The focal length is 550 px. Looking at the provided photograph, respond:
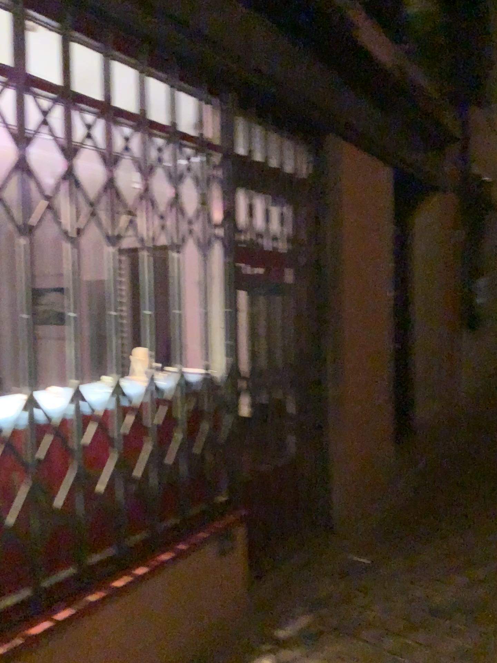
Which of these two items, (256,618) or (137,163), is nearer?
(137,163)

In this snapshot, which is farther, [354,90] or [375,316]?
[375,316]

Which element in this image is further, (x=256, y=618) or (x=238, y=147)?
(x=238, y=147)

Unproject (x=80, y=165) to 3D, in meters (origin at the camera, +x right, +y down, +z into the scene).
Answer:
(-0.51, -0.48, 1.67)

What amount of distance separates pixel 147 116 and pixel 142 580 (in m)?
1.67

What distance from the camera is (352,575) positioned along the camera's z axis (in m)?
2.55

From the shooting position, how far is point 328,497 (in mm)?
3115

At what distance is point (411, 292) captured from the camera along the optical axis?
4.56 meters

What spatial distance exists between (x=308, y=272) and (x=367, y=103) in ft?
4.20

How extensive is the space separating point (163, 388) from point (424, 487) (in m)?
2.24

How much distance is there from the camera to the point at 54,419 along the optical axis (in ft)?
5.37

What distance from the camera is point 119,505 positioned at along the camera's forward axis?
1869mm

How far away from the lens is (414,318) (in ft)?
14.9

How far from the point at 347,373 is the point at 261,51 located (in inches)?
70.6

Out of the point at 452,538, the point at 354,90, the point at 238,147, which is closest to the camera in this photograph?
the point at 238,147

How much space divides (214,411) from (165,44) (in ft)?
4.58

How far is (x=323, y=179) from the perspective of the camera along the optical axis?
3.05 meters

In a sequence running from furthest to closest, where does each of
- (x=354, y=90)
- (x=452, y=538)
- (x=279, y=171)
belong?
1. (x=354, y=90)
2. (x=452, y=538)
3. (x=279, y=171)

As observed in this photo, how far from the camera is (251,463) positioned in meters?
2.71

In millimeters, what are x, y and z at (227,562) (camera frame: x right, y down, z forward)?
(-80, 971, 2258)

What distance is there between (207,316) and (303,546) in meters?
1.35

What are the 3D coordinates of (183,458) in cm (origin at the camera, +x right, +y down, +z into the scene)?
(-25, 52, 213)

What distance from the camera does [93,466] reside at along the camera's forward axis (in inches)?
69.7
